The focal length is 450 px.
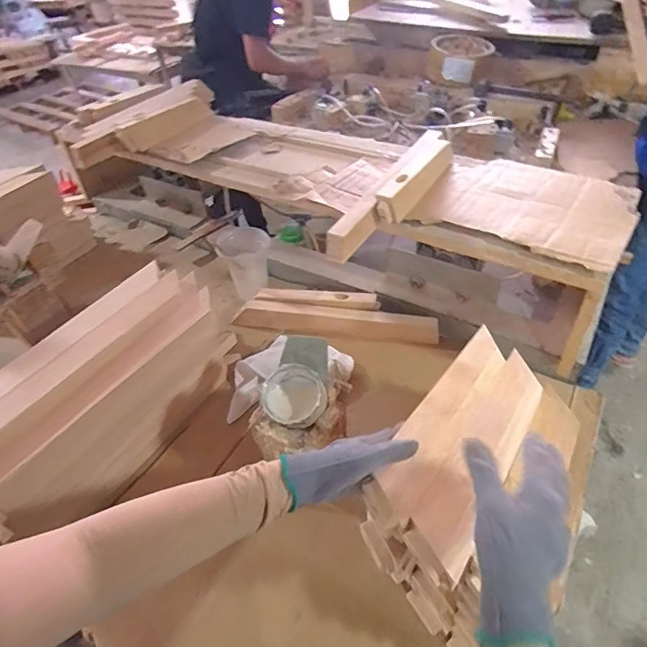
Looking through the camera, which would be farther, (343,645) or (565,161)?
(565,161)

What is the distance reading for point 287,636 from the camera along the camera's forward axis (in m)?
0.588

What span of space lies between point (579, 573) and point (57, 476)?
1345 millimetres

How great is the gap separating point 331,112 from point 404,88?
39.4cm

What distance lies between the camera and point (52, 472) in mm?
669

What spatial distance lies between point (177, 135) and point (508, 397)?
1.078 m

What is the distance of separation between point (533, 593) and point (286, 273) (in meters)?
0.902

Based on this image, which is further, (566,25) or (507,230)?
(566,25)

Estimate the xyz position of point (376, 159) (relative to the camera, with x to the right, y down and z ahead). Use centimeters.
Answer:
(11.7, -36.0, 99.4)

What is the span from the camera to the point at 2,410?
66.2cm

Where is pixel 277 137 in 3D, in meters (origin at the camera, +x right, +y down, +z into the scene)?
(-0.115, -0.473, 1.156)

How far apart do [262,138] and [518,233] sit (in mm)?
712

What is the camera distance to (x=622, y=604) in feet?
3.870

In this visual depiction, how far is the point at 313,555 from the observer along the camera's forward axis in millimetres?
643

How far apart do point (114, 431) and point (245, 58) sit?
64.93 inches

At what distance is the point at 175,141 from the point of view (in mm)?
1187

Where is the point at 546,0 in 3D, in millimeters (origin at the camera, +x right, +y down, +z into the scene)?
(1055, -1526, 2100)

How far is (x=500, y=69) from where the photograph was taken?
1767 mm

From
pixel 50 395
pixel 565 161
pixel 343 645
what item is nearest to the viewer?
pixel 343 645

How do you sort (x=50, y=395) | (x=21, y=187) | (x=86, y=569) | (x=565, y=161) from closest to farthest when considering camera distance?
(x=86, y=569)
(x=50, y=395)
(x=21, y=187)
(x=565, y=161)

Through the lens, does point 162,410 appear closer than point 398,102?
Yes

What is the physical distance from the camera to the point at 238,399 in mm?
853

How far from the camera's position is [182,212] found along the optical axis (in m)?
1.389
